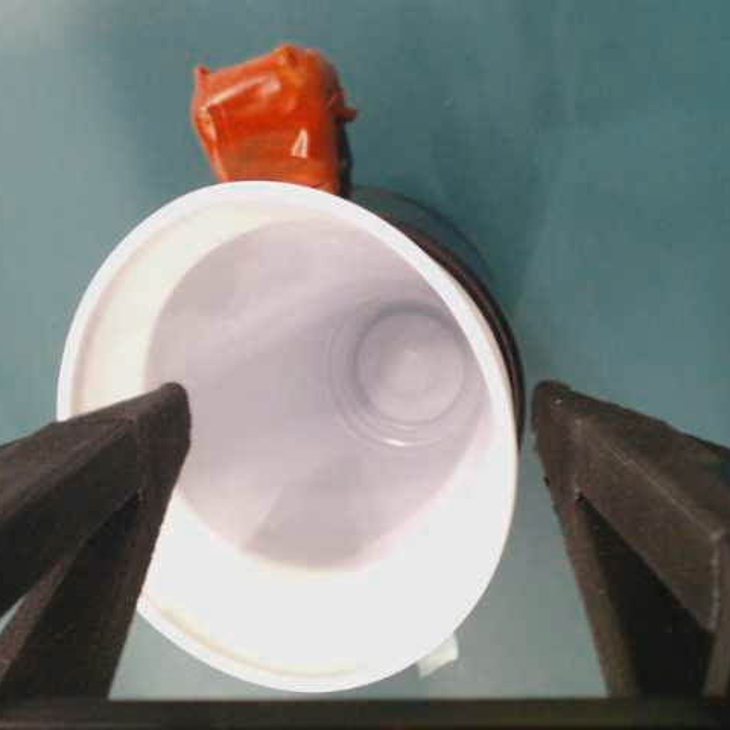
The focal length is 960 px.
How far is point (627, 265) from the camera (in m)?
0.23
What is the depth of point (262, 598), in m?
0.17
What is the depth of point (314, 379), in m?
0.21
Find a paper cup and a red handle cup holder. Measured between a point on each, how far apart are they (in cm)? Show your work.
Paper cup: at (312, 441), depth: about 21.0 cm
Red handle cup holder: at (271, 114), depth: about 15.4 cm
Offset in the image plane: about 5.5 cm
Depth offset = 21.0 - 15.4 = 5.6 cm
Total distance = sqrt(offset in the image plane^2 + depth offset^2) = sqrt(5.5^2 + 5.6^2) = 7.8 cm
